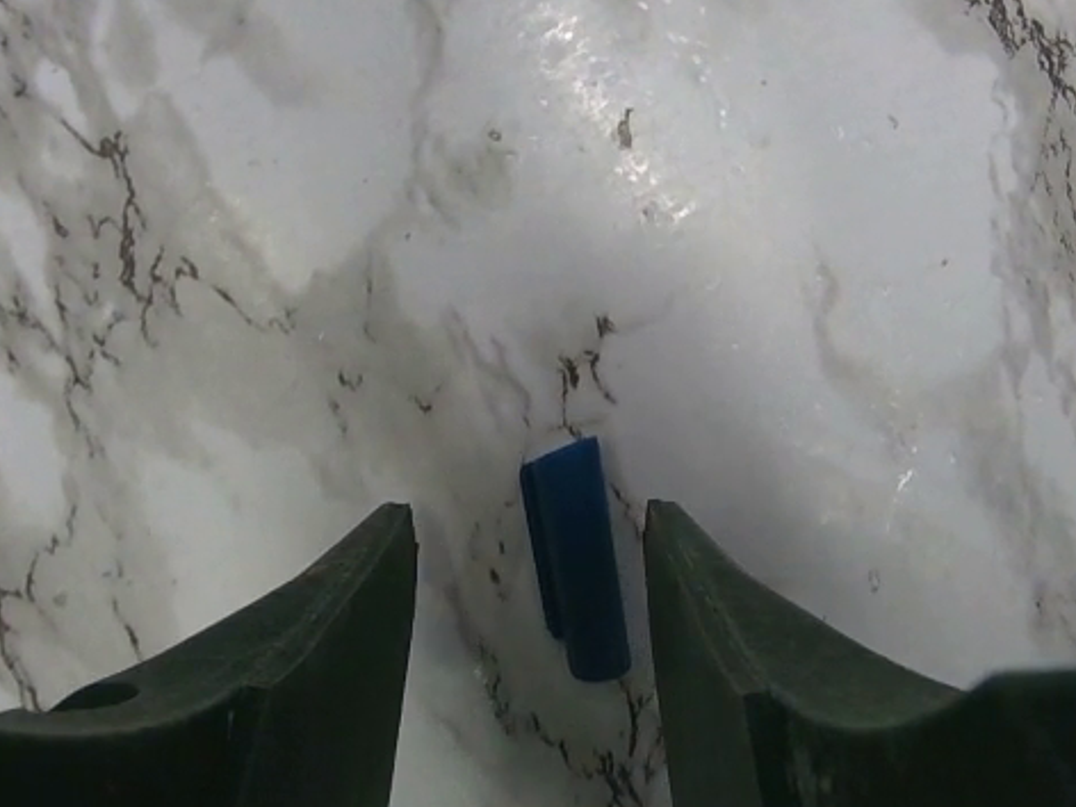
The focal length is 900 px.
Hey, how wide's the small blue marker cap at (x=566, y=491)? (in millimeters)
14 millimeters
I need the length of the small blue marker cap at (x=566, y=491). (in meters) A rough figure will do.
0.04 meters
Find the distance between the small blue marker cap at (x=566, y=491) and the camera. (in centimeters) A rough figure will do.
15 centimeters
